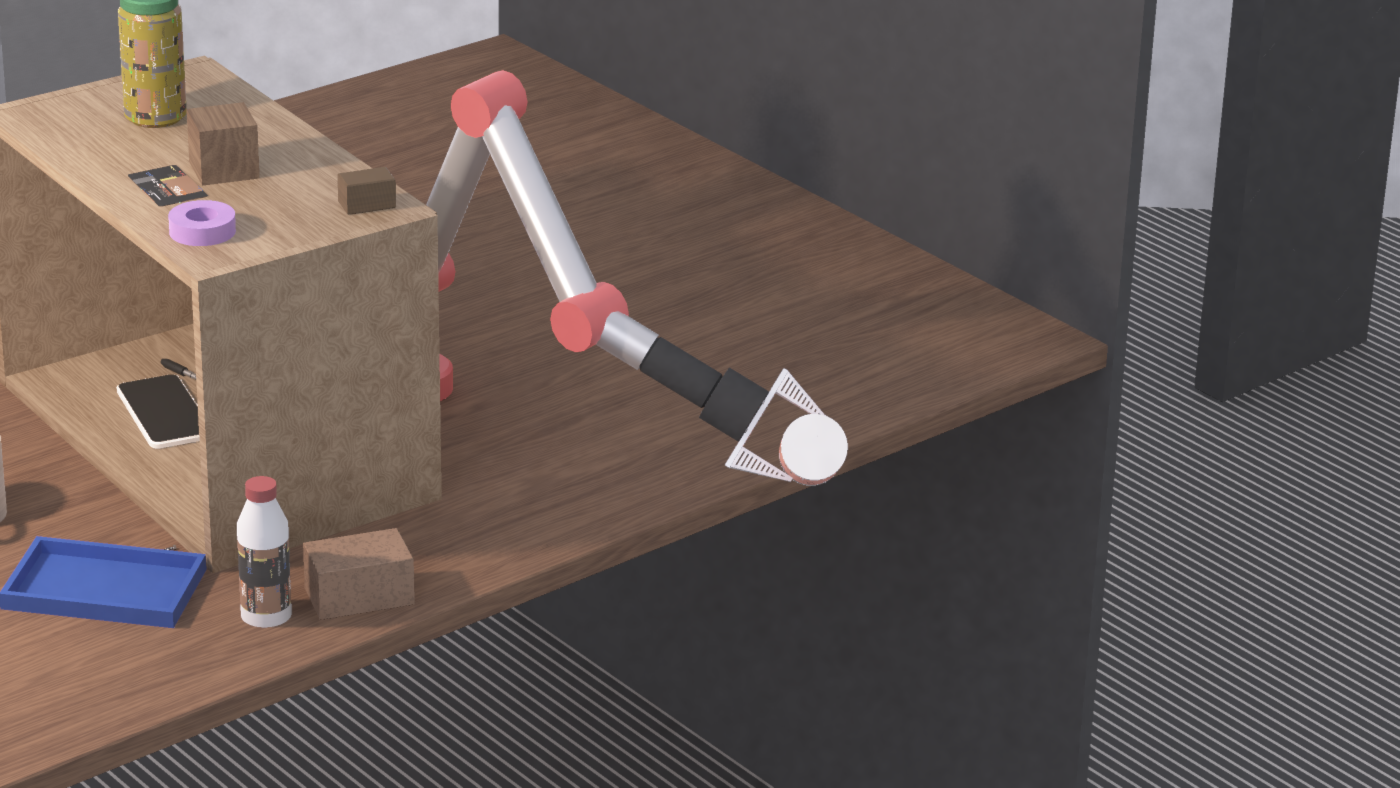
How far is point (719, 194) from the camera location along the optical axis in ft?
14.467

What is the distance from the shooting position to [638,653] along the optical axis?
504.1 cm

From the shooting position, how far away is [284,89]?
653.1cm

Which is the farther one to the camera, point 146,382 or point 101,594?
point 146,382

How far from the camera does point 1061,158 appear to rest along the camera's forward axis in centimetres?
404.3

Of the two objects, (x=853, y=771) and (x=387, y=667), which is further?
(x=387, y=667)

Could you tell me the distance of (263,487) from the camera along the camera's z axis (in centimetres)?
344.8

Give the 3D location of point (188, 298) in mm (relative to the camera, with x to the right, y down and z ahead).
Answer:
(-581, -108, 4024)

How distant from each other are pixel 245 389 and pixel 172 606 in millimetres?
226

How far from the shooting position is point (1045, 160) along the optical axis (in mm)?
4066

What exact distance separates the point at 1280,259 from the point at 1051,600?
1.693 meters

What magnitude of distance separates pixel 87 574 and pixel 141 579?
0.184ft

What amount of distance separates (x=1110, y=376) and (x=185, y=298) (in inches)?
41.83

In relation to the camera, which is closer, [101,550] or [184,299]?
[101,550]

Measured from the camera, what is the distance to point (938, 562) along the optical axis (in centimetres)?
444.0

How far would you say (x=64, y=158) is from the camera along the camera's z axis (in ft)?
12.062

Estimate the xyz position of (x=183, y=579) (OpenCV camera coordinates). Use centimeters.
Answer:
(-52.1, 18.7, 357.4)
